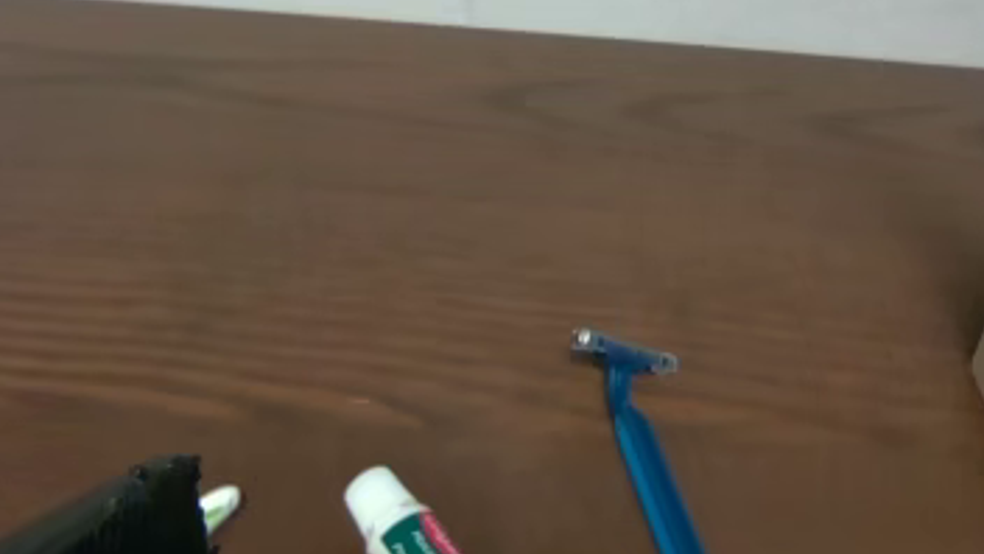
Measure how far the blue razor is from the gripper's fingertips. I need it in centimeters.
25.8
